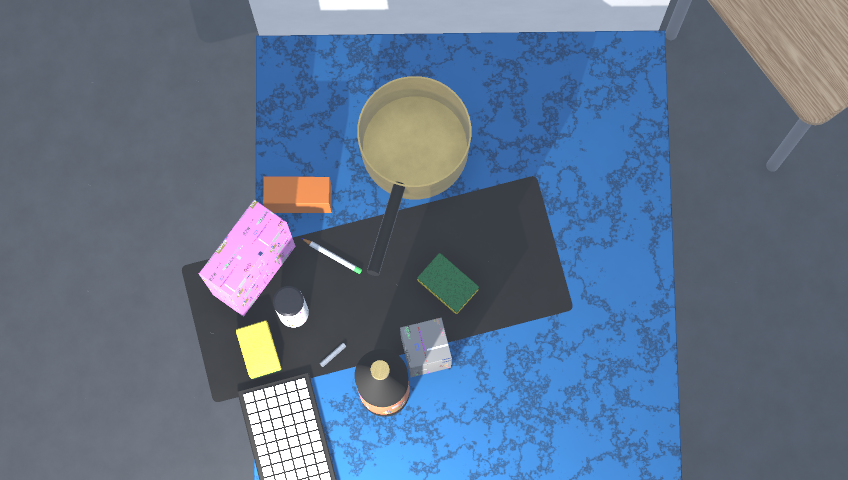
Input: what is distance of the pot seen at (411, 145) to the camera
Roughly is fine.
Output: 3.5 meters
Input: From the camera, how far is the pencil seen at (333, 256)? Roughly is fine.
Output: 3.4 meters
Input: Tell me the distance between the camera and the can seen at (290, 306). Roughly is fine.
Output: 3.3 meters
Input: From where this photo was taken, how far away is the box seen at (426, 347)? Roughly is fine.
Output: 3.3 meters
Input: Please give distance of the box seen at (426, 347) from the pot seen at (411, 145). Roughly is fine.
Output: 0.4 meters
Input: The point at (645, 469) and the point at (679, 352): how much farther off is the second one? Roughly is fine.
Output: 0.9 meters
Input: How far from the camera would you say the point at (284, 242) is? Roughly is fine.
Output: 3.3 meters
